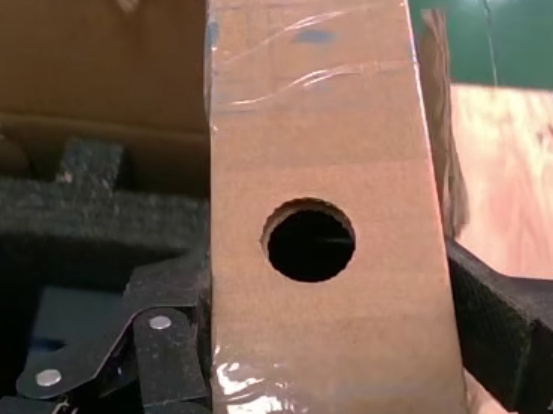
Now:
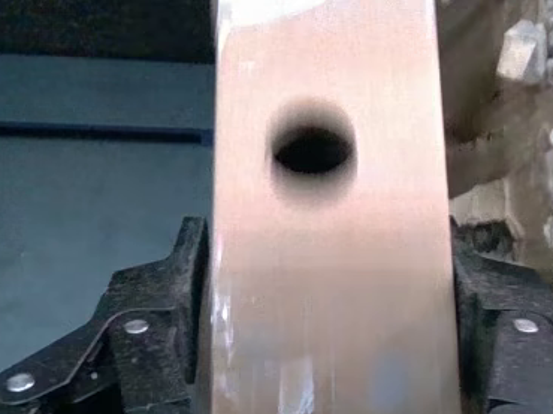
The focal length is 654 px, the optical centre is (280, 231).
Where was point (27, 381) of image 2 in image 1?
on the gripper
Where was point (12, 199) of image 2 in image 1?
hidden
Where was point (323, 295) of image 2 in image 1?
out of view
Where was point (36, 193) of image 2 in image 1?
hidden
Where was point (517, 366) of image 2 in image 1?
on the gripper
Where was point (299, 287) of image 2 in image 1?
out of view
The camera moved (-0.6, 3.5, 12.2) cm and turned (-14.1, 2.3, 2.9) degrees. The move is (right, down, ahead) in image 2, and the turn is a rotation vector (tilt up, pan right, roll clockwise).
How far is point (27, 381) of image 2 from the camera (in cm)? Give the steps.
Match in image 1: it moves with the camera, so can't triangulate
Depth ≈ 10.1 cm
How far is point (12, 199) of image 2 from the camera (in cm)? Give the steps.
Match in image 1: hidden, so can't triangulate
Depth ≈ 41.3 cm
